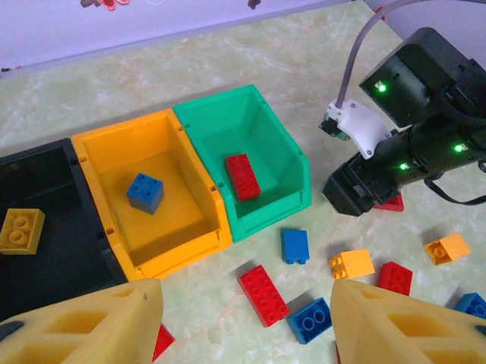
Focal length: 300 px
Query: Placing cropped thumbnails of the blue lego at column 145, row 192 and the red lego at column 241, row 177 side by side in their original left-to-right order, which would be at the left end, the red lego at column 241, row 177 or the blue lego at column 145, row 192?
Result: The blue lego
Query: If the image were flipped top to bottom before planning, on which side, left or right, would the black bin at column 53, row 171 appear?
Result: Left
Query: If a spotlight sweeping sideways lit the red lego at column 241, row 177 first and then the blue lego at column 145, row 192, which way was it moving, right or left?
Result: Left
